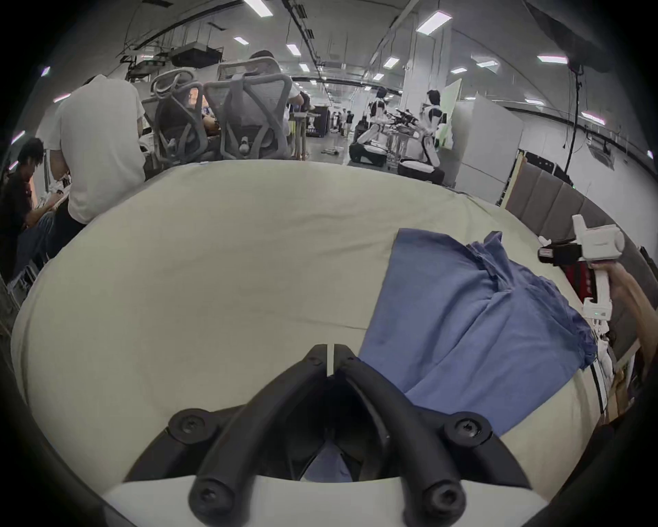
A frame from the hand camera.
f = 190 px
The camera is separated from the spot at pixel (429, 395) by 14.8 cm.
From where the picture was taken, the spot at pixel (462, 158) is about 225.4 cm away.
The depth offset of the spot at pixel (454, 129) relative to the spot at pixel (340, 183) is 181.4 cm.
The camera's distance to the spot at pixel (179, 157) comes out to 96.0 cm.
The spot at pixel (474, 402) is at a depth of 13.3 cm.
From the spot at pixel (429, 395) to the spot at pixel (340, 183) it is 59.3 cm.
Measured from the camera, the spot at pixel (442, 301) is 23.6 cm away.
